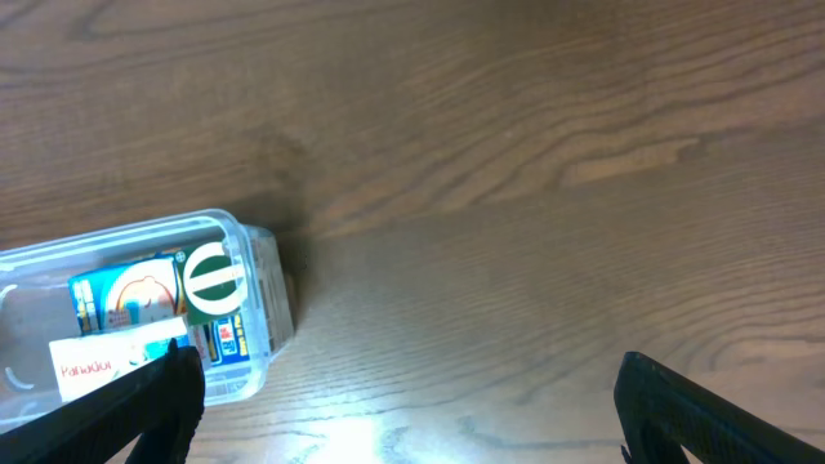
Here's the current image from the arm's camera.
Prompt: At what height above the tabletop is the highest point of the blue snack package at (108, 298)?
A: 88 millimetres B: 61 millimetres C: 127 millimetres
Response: B

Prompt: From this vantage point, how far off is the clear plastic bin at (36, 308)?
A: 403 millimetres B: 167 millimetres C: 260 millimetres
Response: A

